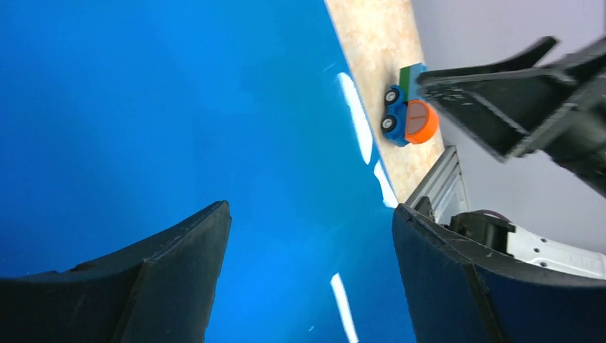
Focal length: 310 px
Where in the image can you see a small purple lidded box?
Not visible.
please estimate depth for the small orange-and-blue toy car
About 48.7 cm.
